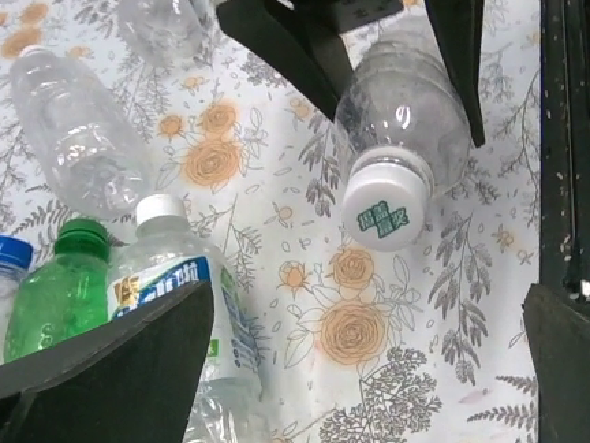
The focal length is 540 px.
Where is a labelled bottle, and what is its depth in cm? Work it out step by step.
Position in the image: (402, 123)
Edge pixels: (336, 138), (468, 129)
Size in the image = sqrt((468 - 336)^2 + (138 - 129)^2) = 132 px
Actual size: about 5.5 cm
Distance from the camera = focal length * actual size / size in the image = 540 * 5.5 / 132 = 22.5 cm
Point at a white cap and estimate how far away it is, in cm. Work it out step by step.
Position in the image: (387, 198)
Edge pixels: (374, 250), (394, 163)
Size in the image = sqrt((394 - 374)^2 + (250 - 163)^2) = 89 px
Actual size: about 3.1 cm
Distance from the camera = focal length * actual size / size in the image = 540 * 3.1 / 89 = 18.8 cm
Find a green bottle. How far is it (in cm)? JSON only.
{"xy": [62, 298], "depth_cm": 30.2}
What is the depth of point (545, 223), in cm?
34.0
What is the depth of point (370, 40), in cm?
43.2
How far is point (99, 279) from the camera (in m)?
0.32
